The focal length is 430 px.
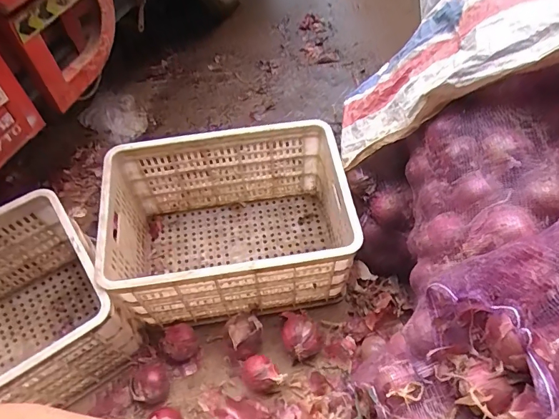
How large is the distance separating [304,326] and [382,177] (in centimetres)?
38.3

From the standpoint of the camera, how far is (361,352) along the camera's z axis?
97.4 cm

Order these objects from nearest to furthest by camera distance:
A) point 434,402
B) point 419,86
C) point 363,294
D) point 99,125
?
point 434,402 → point 419,86 → point 363,294 → point 99,125

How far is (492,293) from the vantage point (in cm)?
54.9

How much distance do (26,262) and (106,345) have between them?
335 mm

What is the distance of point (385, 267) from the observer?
1028 mm

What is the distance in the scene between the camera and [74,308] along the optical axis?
1.064 metres

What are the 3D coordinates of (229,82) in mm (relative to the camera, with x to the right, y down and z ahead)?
(-175, -441, 1484)

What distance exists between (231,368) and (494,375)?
567 millimetres

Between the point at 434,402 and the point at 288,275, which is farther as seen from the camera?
the point at 288,275

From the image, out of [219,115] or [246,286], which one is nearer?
[246,286]

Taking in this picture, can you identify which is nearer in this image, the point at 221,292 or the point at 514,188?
the point at 514,188

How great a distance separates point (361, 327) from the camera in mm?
1004

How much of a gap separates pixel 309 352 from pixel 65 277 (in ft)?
2.112

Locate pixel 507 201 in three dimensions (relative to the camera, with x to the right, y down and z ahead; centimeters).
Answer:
(36.5, -1.3, 68.3)

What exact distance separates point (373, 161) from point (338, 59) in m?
0.753

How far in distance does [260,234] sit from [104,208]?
16.46 inches

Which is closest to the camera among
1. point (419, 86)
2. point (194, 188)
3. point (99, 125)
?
point (419, 86)

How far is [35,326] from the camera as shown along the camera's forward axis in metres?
1.044

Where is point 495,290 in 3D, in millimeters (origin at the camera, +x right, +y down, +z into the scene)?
(277, 104, 547)

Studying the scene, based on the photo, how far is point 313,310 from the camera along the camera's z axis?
1056 millimetres

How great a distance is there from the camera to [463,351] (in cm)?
65.2

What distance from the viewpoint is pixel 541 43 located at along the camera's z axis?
65.4 centimetres
